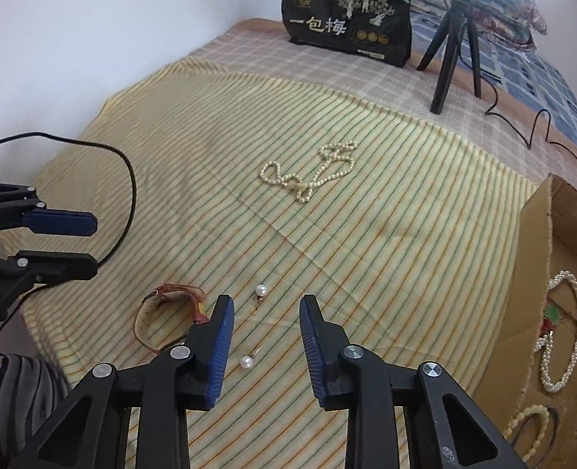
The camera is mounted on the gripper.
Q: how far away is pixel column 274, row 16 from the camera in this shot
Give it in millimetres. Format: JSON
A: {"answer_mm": 550}
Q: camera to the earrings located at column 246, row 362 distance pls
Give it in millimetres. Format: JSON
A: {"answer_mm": 161}
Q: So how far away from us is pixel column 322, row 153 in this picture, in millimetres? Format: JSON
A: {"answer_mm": 249}
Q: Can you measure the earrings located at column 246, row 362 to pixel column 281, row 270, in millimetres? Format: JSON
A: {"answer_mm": 71}
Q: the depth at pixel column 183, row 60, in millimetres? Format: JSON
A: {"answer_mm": 385}
